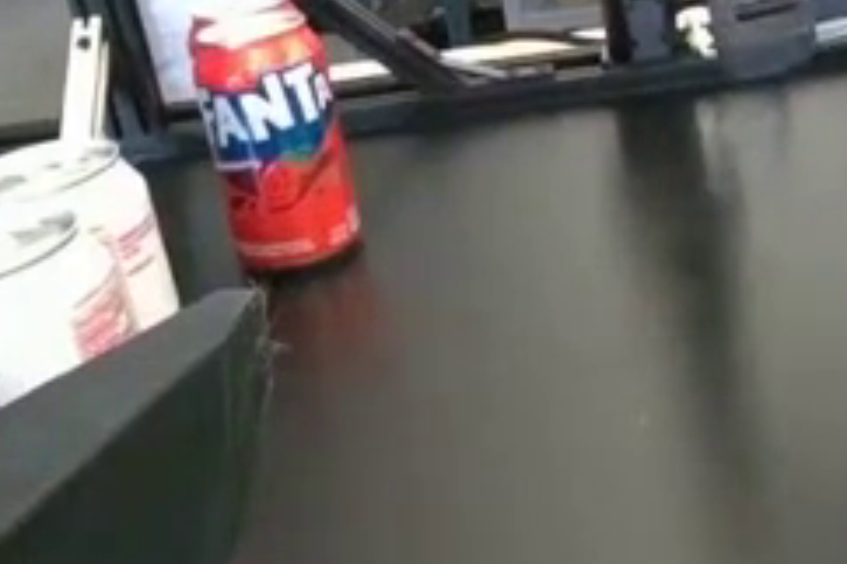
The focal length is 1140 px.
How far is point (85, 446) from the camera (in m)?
0.071
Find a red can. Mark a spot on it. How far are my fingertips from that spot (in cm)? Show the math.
Where the fingertips would meet: pixel (625, 328), depth ≈ 10.9 cm
Red can: pixel (264, 57), depth ≈ 53.7 cm
Forward = object depth − fingertip depth = 53.7 − 10.9 = 42.8 cm
Right of the fingertips ≈ -12.9 cm
Down from the fingertips ≈ -5.5 cm
Straight-line distance = √(forward² + right² + down²) = √(42.8² + (-12.9)² + (-5.5)²) = 45.0 cm
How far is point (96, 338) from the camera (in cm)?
33.4
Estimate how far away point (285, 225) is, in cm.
55.8
